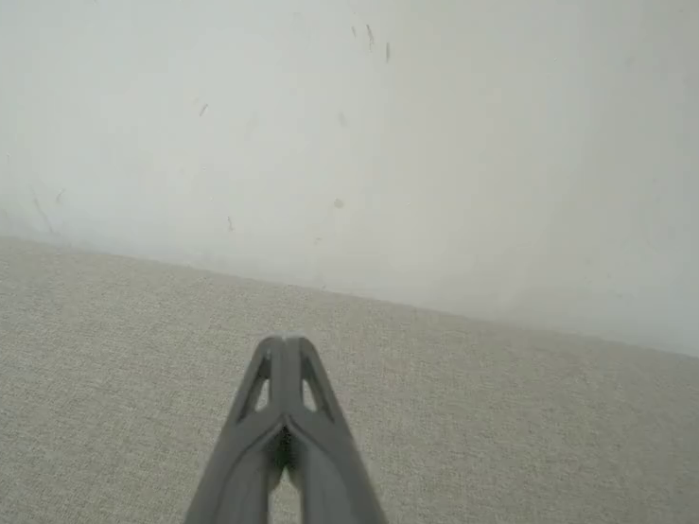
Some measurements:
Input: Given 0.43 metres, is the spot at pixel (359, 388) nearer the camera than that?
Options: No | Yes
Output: Yes
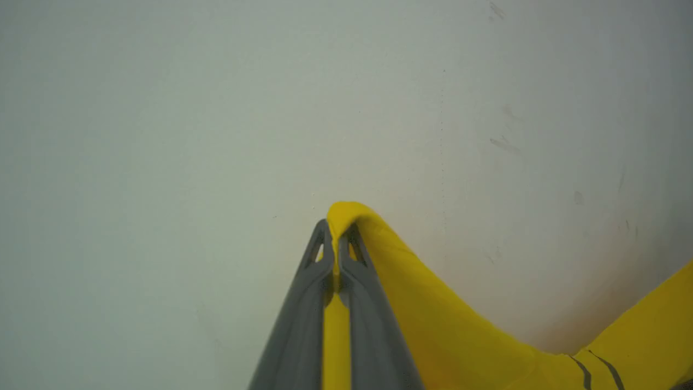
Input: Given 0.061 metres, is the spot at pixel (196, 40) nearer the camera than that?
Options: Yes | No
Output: No
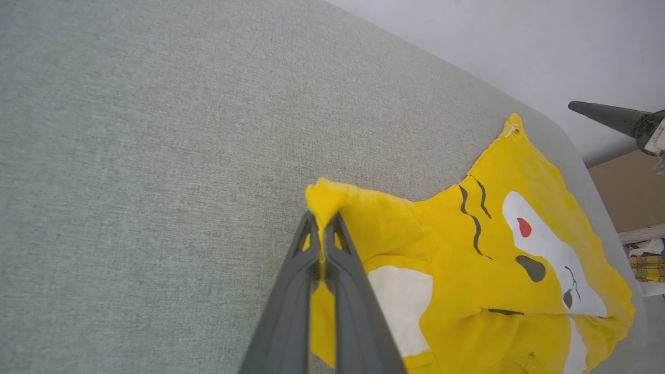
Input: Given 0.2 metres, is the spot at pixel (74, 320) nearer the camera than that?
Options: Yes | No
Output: Yes
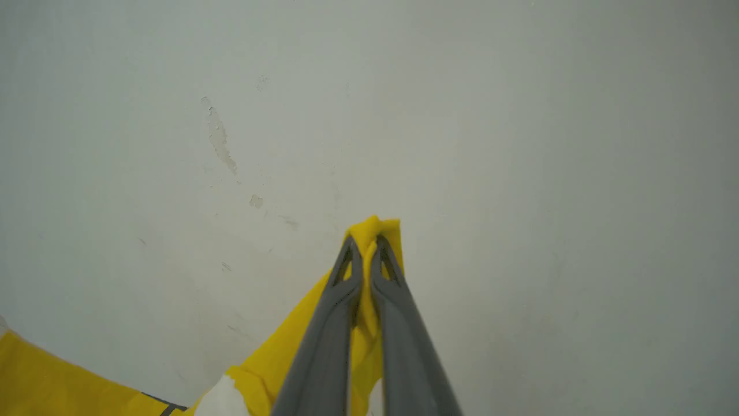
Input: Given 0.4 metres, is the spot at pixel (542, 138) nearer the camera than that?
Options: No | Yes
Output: Yes
